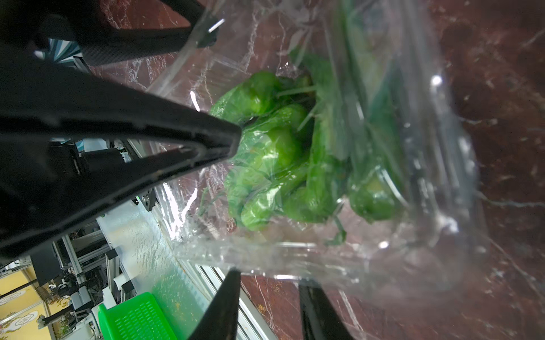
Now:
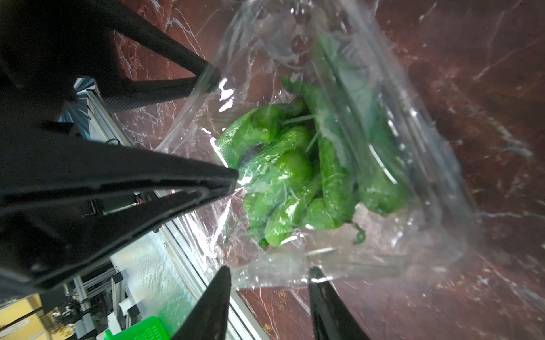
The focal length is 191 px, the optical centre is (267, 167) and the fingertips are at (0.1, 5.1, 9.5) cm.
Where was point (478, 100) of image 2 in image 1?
[524, 71]
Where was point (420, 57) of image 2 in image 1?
[460, 18]
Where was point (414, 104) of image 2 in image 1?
[444, 77]
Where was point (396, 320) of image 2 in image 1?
[396, 306]
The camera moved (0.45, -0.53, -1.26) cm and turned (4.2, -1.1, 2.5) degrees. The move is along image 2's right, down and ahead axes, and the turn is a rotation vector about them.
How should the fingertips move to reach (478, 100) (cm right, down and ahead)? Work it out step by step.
Match in image 1: (524, 71)
Lens distortion: small
Without the rotation = (524, 71) rotated by (-4.2, 1.1, -2.5) degrees = (521, 75)
Disparity in x = 521 - 478 = 43 px
Pixels from centre = 521 - 267 = 254 px
Depth = (focal length * move right - pixels from centre * move ahead) / disparity = (191 * 0.45 - 254 * (-1.26)) / 43 = (85.95 - (-320.04)) / 43 = 405.99 / 43 = 9.4 cm
Right of the camera ≈ 10.4 cm
Down from the camera ≈ -3.1 cm
Offset = (right, down, depth) - fingertips = (10.4, -3.1, 9.4) - (0.1, 5.1, 9.5) = (10.3, -8.2, -0.1) cm
Would the fingertips close on that exact spot? no
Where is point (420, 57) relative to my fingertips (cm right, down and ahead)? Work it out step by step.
Match in image 1: (460, 18)
Lens distortion: small
Without the rotation = (460, 18) rotated by (-4.2, 1.1, -2.5) degrees = (451, 29)
Disparity in x = 451 - 420 = 31 px
Pixels from centre = 451 - 267 = 184 px
Depth = (focal length * move right - pixels from centre * move ahead) / disparity = (191 * 0.45 - 184 * (-1.26)) / 31 = (85.95 - (-231.84)) / 31 = 317.79 / 31 = 10.3 cm
Right of the camera ≈ 8.3 cm
Down from the camera ≈ -5.5 cm
Offset = (right, down, depth) - fingertips = (8.3, -5.5, 10.3) - (0.1, 5.1, 9.5) = (8.2, -10.6, 0.8) cm
Would the fingertips close on that exact spot? no
